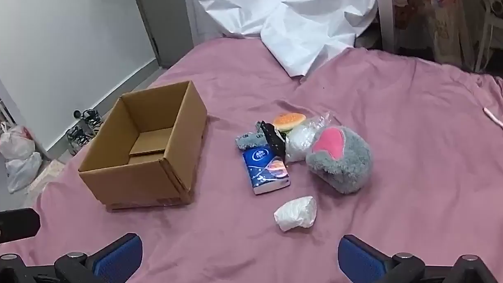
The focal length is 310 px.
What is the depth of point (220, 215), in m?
0.40
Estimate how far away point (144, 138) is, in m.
0.56
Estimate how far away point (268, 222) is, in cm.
37.4
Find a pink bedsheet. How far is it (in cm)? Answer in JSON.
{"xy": [415, 146], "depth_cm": 40.8}
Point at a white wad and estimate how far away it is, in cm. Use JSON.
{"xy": [296, 213], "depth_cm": 33.5}
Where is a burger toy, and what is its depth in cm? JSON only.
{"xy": [289, 120], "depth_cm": 46.2}
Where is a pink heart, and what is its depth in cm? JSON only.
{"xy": [339, 155], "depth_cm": 33.6}
